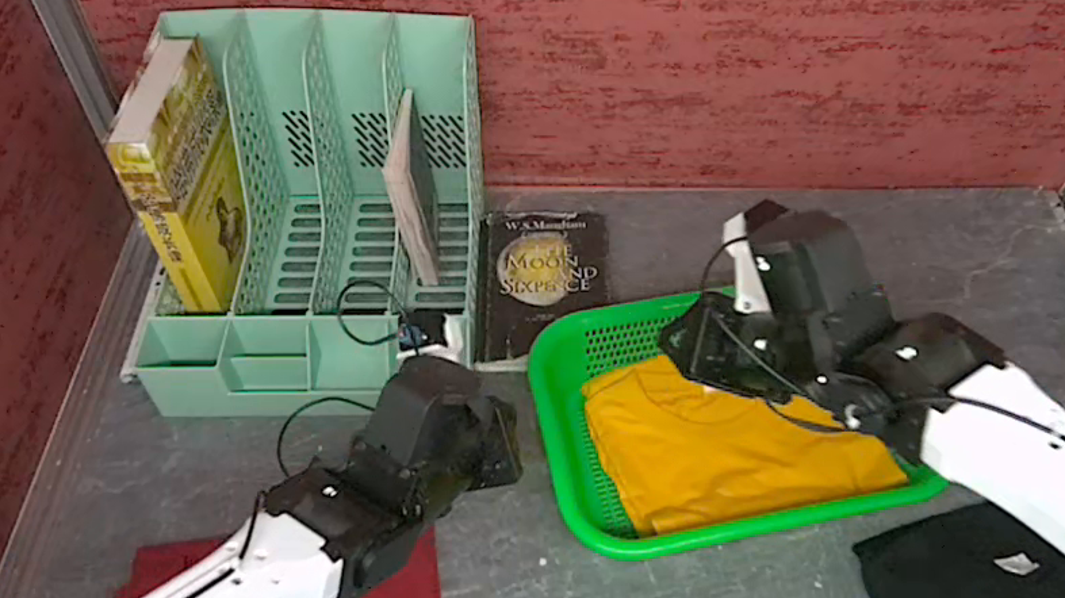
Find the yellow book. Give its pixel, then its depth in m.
(173, 161), 0.948 m
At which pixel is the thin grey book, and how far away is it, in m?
(408, 169), 1.000 m
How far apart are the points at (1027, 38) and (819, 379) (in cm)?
69.6
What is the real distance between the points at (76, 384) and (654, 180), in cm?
72.9
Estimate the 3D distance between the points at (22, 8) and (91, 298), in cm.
33.2
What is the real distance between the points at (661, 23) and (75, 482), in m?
0.781
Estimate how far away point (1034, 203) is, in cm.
123.7
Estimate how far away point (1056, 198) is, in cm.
126.5
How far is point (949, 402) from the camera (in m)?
0.547
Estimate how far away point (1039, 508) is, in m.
0.521
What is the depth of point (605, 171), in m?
1.250
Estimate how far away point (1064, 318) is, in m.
1.120
